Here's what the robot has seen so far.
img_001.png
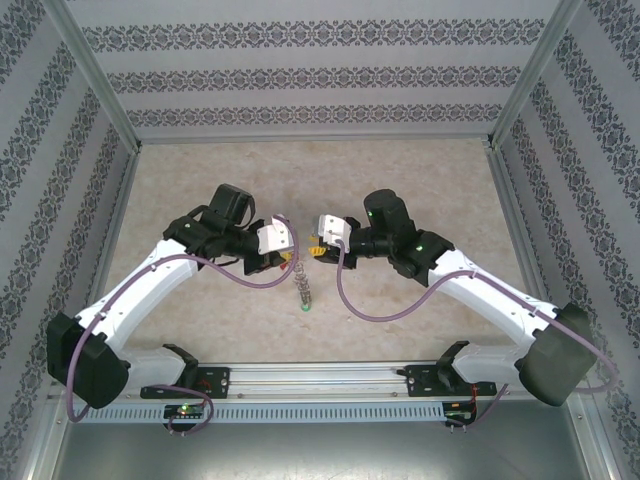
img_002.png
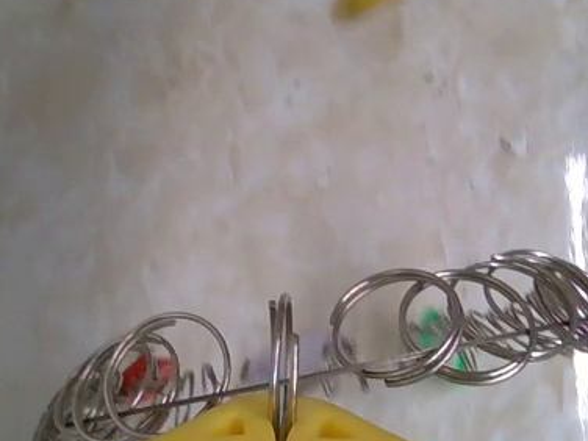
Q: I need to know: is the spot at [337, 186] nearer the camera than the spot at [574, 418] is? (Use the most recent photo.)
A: no
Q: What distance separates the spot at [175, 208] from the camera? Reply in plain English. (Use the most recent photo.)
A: Along the camera's viewing axis, the spot at [175, 208] is 311 mm out.
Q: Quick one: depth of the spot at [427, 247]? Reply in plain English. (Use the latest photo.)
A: Along the camera's viewing axis, the spot at [427, 247] is 293 mm out.
